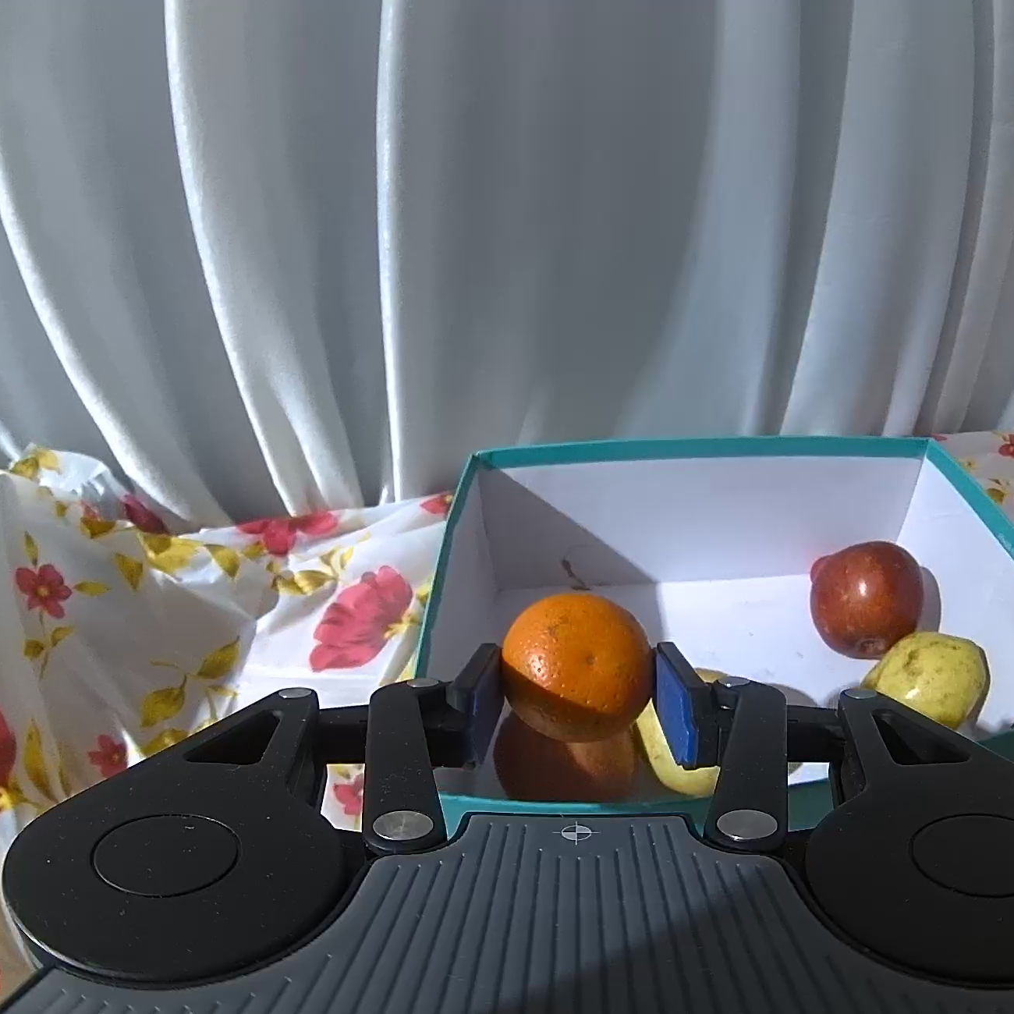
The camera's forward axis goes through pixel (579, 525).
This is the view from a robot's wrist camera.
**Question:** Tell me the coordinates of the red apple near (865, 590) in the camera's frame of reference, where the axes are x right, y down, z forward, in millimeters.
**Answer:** 158, 40, 285

